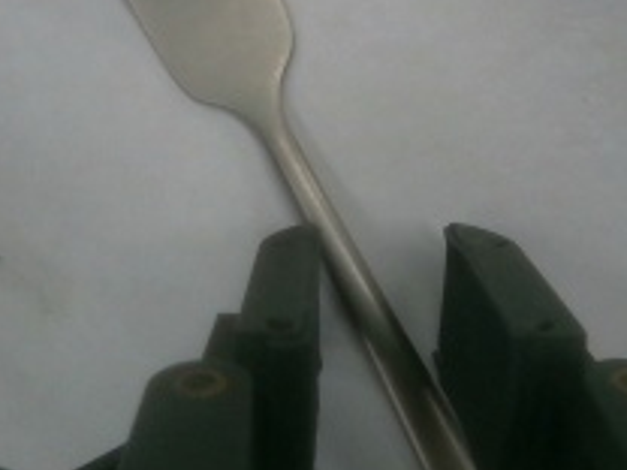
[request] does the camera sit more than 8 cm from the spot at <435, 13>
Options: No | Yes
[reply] Yes
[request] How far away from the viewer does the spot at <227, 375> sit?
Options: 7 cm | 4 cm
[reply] 7 cm
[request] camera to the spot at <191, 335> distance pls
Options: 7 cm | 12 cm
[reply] 12 cm
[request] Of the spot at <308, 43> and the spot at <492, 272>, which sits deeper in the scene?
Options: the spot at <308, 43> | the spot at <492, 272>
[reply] the spot at <308, 43>
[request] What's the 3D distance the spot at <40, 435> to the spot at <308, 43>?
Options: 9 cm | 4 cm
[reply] 9 cm
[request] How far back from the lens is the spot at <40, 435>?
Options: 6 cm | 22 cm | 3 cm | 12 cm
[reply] 12 cm
